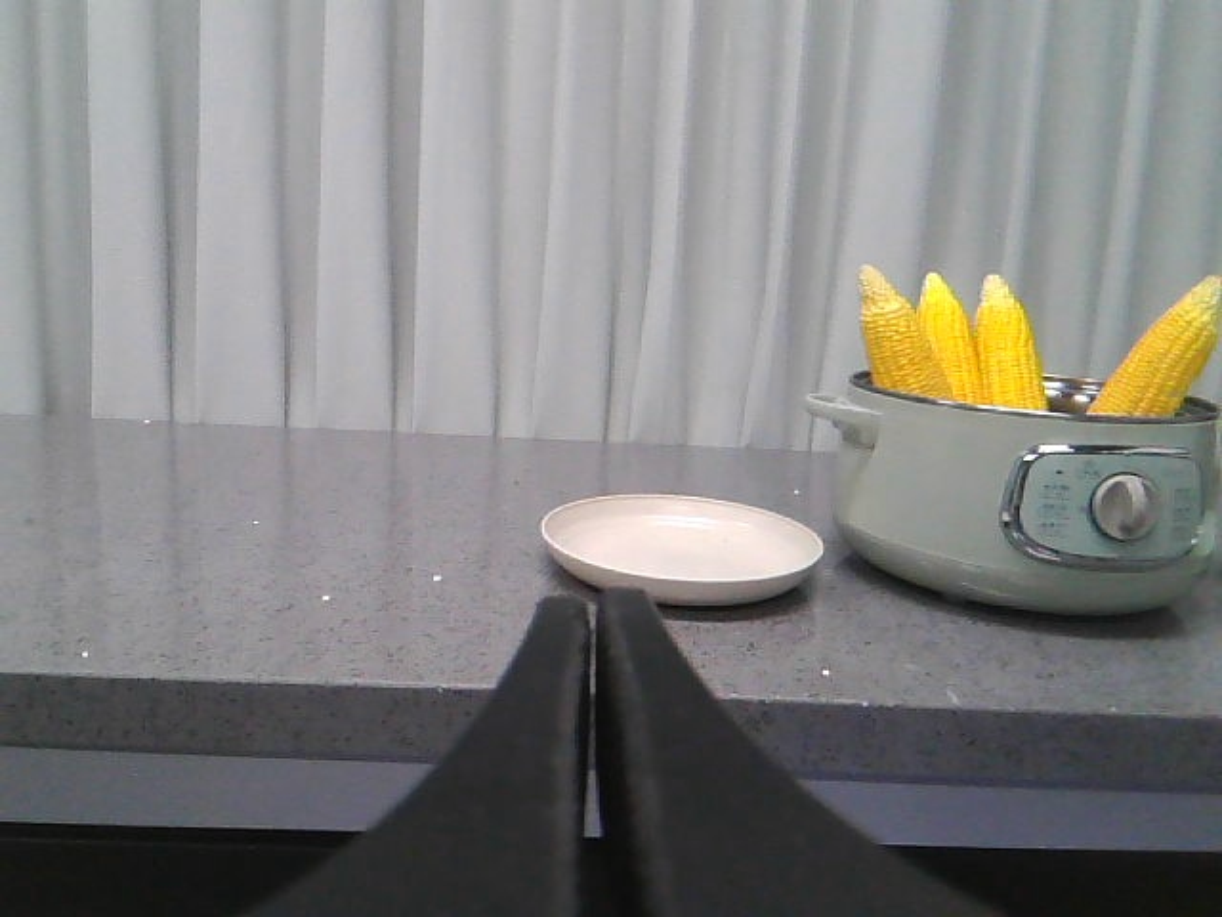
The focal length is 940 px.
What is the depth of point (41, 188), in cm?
108.5
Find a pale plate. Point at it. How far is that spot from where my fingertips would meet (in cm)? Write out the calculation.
Where the fingertips would meet: at (592, 655), depth: about 12.0 cm
Pale plate: at (684, 549), depth: about 68.5 cm
Ahead = object depth - fingertip depth = 68.5 - 12.0 = 56.5 cm
Right of the fingertips: about 6.8 cm
Down from the fingertips: about 6.5 cm
Straight-line distance = sqrt(ahead^2 + right^2 + down^2) = sqrt(56.5^2 + 6.8^2 + 6.5^2) = 57.3 cm
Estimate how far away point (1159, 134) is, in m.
1.061
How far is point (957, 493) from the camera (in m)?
0.592
